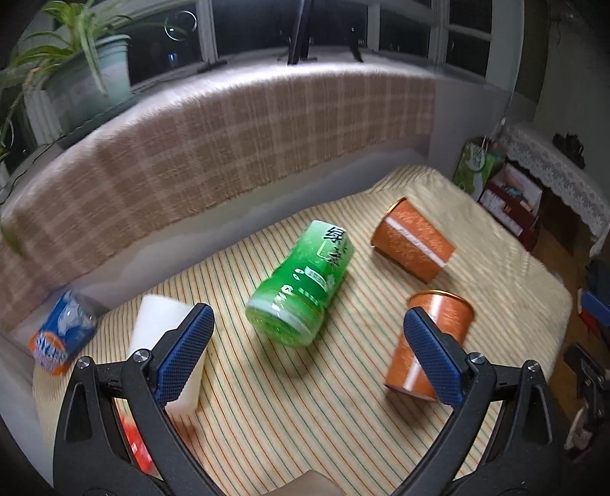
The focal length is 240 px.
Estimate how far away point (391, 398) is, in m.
0.166
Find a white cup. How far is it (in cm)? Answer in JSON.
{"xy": [159, 328], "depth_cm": 14.7}
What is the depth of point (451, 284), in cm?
23.9
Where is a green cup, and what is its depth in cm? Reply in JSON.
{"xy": [300, 286], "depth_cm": 18.4}
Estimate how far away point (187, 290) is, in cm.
24.8
